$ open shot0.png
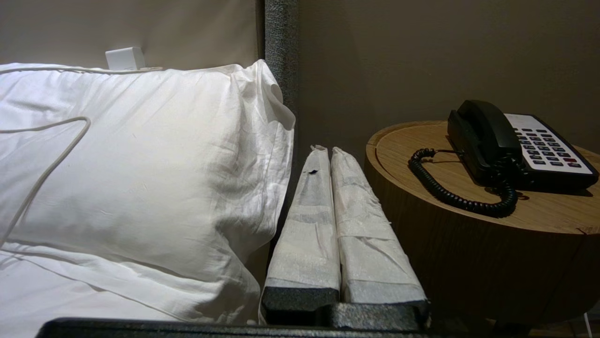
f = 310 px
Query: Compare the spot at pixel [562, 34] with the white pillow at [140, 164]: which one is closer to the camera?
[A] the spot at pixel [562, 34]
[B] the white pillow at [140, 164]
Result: B
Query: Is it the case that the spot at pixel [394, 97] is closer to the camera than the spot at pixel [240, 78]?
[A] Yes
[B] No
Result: B
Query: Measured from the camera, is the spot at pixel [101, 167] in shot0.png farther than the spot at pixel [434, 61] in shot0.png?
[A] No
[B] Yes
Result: A
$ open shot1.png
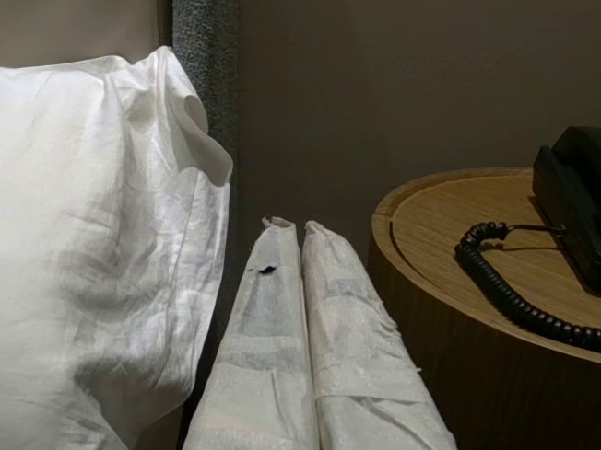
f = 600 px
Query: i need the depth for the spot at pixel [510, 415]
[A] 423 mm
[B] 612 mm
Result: A
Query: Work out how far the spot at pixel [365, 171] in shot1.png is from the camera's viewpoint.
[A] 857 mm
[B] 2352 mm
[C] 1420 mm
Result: A
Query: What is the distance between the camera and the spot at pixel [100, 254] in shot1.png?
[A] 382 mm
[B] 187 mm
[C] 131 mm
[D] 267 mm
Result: A
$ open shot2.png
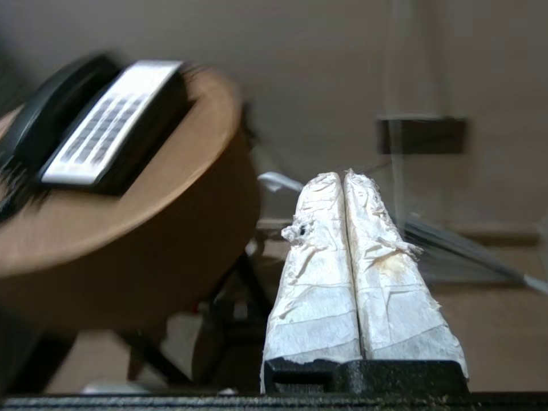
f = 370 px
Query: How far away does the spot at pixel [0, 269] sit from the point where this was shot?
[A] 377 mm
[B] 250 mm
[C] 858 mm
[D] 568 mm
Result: A
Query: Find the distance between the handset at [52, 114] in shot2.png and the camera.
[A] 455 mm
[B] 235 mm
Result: A
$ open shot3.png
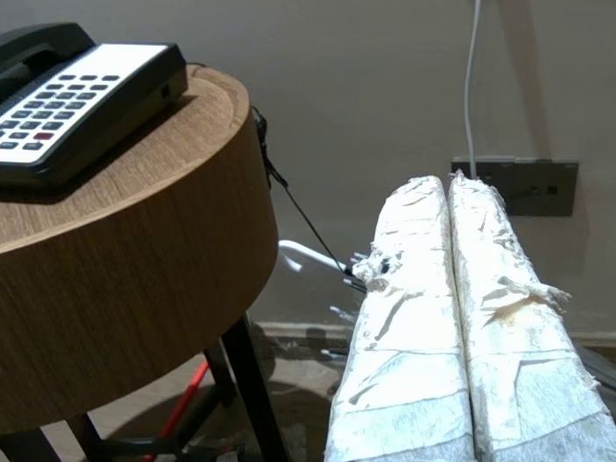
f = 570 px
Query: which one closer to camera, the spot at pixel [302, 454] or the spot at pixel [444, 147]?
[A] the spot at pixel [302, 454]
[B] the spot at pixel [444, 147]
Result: B
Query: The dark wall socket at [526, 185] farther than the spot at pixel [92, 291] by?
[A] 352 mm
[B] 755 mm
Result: A
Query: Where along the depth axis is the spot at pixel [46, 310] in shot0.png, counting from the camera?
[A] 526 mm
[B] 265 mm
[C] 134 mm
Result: B
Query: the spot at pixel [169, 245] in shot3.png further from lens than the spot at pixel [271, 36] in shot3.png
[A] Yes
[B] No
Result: B
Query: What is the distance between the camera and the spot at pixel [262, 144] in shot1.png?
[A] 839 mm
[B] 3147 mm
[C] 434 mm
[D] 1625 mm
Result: A
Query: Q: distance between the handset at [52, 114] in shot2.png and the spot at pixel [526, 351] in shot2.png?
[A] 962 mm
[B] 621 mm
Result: A
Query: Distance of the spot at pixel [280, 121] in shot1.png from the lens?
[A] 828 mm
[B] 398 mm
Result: A
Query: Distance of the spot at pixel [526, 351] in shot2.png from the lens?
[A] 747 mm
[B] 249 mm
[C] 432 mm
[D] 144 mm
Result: A
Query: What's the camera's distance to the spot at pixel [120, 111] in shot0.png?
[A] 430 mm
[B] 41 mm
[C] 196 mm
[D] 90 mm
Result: A
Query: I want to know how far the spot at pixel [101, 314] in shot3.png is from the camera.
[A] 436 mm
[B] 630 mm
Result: A
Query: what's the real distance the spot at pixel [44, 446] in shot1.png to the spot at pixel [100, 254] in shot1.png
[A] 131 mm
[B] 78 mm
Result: A
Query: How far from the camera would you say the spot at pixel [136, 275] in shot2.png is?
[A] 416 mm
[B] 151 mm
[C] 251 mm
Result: A
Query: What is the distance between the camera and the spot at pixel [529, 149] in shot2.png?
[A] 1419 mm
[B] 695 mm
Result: B
